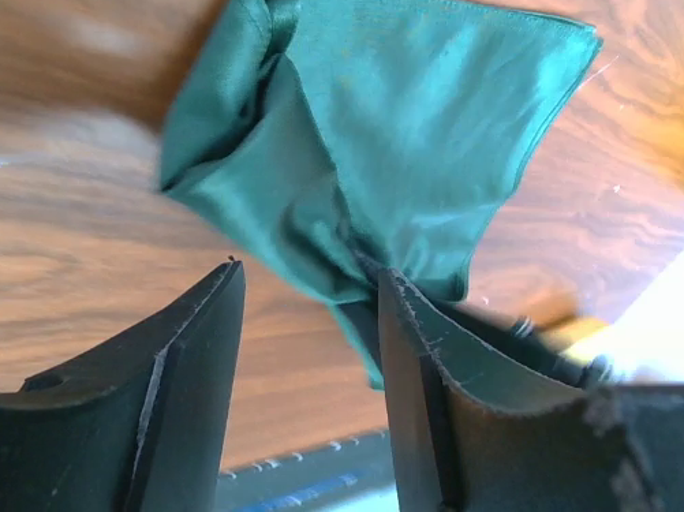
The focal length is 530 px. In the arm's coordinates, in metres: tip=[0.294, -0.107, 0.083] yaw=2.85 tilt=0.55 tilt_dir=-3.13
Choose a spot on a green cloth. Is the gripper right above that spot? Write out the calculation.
Green cloth: pixel (355, 116)
Going straight down, the gripper lands at: (233, 171)
Gap right in the picture ≈ 0.060 m
Gap up in the picture ≈ -0.004 m
Picture right, in the arm's axes = (cos(yaw), sin(yaw)) = (cos(2.85), sin(2.85)) = (-0.958, 0.287)
Picture up, in the arm's axes = (-sin(yaw), cos(yaw)) = (-0.287, -0.958)
Move = gap right × picture right + gap up × picture up = 0.060 × (-0.958, 0.287) + (-0.004) × (-0.287, -0.958) = (-0.056, 0.021) m
Target = tip + move = (0.294, -0.107) + (-0.056, 0.021) = (0.238, -0.086) m
Length of the move = √((-0.056)² + 0.021²) = 0.060 m
Lined up (within 0.02 m)? 0.060 ≥ 0.02, so no
